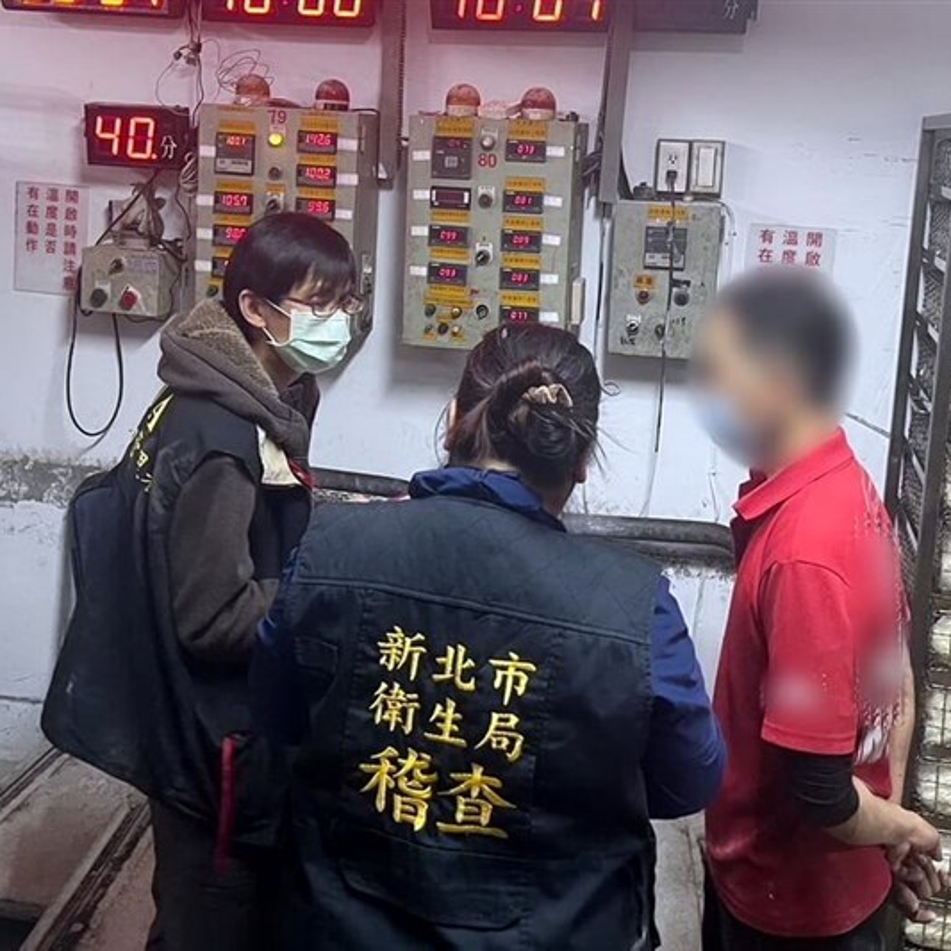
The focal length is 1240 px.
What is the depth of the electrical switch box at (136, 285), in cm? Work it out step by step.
Edges: (78, 280), (180, 280)
Actual size: about 24.2 cm
Size in the image = 180 - 78 = 102 px
Depth = focal length * actual size / size in the image = 1240 * 24.2 / 102 = 294.2 cm
